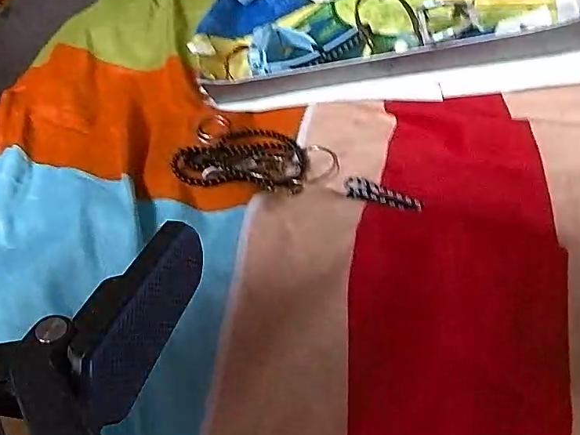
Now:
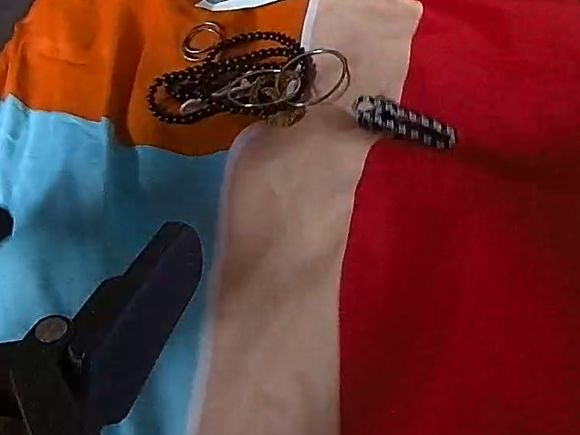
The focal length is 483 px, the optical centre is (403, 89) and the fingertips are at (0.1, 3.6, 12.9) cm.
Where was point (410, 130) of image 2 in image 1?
[388, 201]
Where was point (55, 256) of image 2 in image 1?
[66, 277]
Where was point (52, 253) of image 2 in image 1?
[64, 275]
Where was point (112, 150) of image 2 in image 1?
[133, 199]
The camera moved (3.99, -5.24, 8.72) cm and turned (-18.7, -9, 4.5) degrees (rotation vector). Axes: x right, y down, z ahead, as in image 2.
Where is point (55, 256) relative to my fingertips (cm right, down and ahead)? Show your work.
In image 1: (66, 277)
Lens distortion: too large to triangulate
Depth ≈ 23.4 cm
Right of the camera ≈ -22.1 cm
Down from the camera ≈ 10.7 cm
From the fingertips = (right, down, depth) - fingertips = (-22.1, 10.7, 23.4) - (0.1, 3.6, 12.9) = (-22.2, 7.1, 10.5) cm
Would the fingertips close on that exact spot? no
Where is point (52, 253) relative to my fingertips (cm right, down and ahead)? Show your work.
In image 1: (64, 275)
Lens distortion: too large to triangulate
Depth ≈ 23.5 cm
Right of the camera ≈ -22.4 cm
Down from the camera ≈ 10.5 cm
From the fingertips = (right, down, depth) - fingertips = (-22.4, 10.5, 23.5) - (0.1, 3.6, 12.9) = (-22.5, 6.9, 10.6) cm
Would the fingertips close on that exact spot? no
